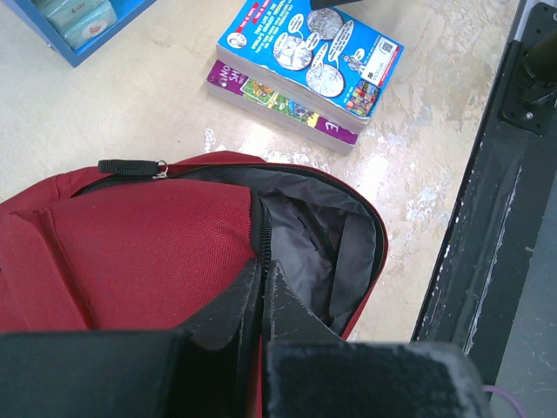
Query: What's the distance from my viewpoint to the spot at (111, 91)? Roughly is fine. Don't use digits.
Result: Four hundred twenty millimetres.
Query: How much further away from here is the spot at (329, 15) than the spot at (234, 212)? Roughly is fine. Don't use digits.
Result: Two hundred fifty-six millimetres.
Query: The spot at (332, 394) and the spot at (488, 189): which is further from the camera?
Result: The spot at (488, 189).
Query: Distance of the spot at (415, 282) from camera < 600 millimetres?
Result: Yep.
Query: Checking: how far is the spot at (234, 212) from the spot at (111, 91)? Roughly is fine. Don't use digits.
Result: Three hundred fifty-five millimetres.
